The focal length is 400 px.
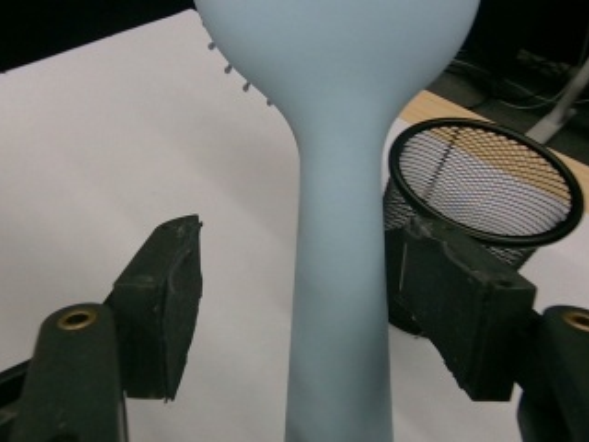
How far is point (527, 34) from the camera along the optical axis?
1.397 meters

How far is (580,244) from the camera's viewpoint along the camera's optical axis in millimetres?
305

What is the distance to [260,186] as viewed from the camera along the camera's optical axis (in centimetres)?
31.9

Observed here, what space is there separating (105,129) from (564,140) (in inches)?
64.47

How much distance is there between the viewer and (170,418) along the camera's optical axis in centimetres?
20.5

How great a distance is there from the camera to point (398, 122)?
0.390 meters

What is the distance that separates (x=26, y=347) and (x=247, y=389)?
13.1cm

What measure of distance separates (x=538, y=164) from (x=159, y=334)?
218 mm

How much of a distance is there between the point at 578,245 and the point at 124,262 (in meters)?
0.325

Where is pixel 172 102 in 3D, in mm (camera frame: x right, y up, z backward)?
(-120, 117, -385)

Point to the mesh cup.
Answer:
[486, 185]

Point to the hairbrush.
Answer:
(339, 277)

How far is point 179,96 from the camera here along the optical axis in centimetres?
39.2

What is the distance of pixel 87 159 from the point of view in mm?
325

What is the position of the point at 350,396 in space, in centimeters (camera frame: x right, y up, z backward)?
(1.5, -4.6, -10.6)

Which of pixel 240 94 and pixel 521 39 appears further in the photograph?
pixel 521 39

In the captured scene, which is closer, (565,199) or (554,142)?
(565,199)

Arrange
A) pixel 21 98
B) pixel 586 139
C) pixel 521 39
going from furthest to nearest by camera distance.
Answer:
pixel 586 139 → pixel 521 39 → pixel 21 98

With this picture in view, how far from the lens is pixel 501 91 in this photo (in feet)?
5.494
